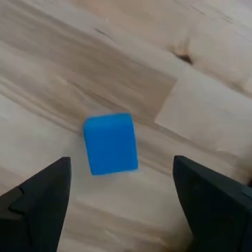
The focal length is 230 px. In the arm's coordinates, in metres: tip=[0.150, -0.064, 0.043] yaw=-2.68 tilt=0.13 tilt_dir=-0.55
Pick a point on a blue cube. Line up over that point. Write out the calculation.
Blue cube: pixel (110, 143)
Going straight down, the gripper lands at: (123, 146)
Gap right in the image ≈ -0.008 m
Gap up in the image ≈ 0.002 m
Image right, in the arm's axes = (cos(yaw), sin(yaw)) = (cos(-2.68), sin(-2.68)) = (-0.895, -0.445)
Image up, in the arm's axes = (-sin(yaw), cos(yaw)) = (0.445, -0.895)
Move = gap right × image right + gap up × image up = -0.008 × (-0.895, -0.445) + 0.002 × (0.445, -0.895) = (0.008, 0.002) m
Target = tip + move = (0.150, -0.064) + (0.008, 0.002) = (0.158, -0.062) m
Length of the move = √(0.008² + 0.002²) = 0.008 m
Lined up already (within 0.02 m)? 0.008 < 0.02, so yes
